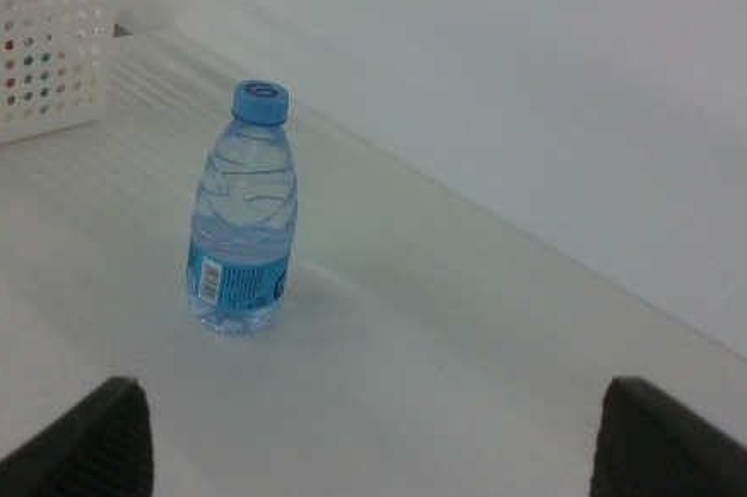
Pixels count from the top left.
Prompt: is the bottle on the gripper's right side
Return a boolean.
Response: false

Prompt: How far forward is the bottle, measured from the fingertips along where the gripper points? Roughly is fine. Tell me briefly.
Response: Still 319 mm.

